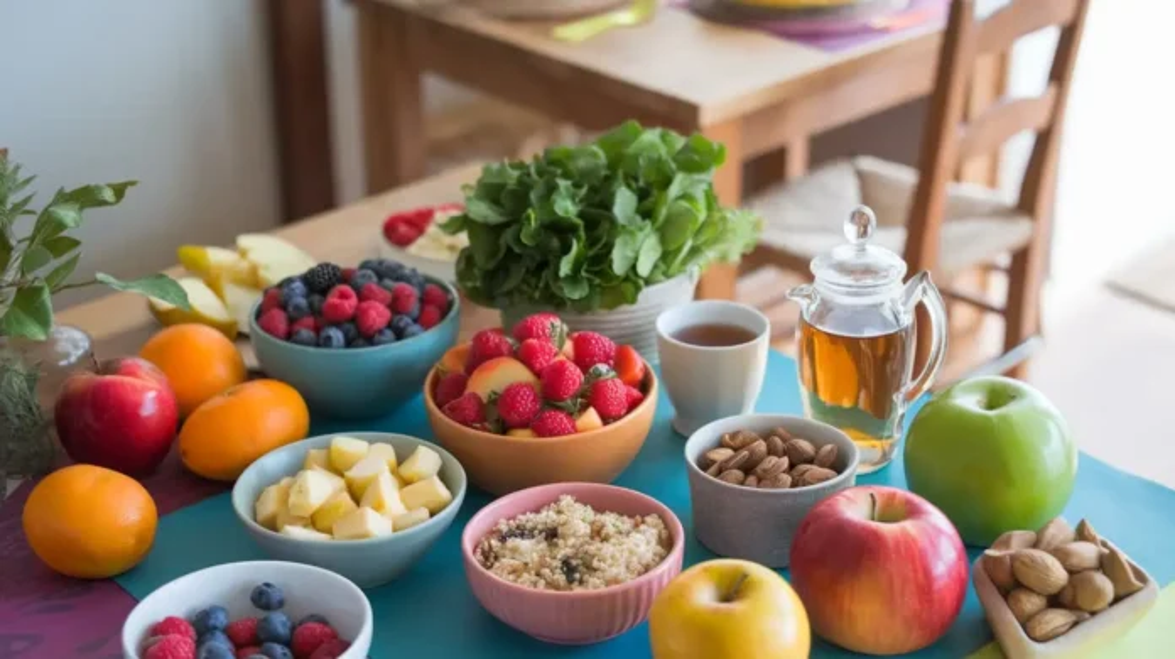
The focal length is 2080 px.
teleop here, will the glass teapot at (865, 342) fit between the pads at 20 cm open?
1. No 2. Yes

2

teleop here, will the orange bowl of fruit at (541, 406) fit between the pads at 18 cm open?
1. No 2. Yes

2

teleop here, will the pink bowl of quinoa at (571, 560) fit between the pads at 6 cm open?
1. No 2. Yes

1

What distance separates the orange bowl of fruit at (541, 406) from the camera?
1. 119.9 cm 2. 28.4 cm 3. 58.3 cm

1

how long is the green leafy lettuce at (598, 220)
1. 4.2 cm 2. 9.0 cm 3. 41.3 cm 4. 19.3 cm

4

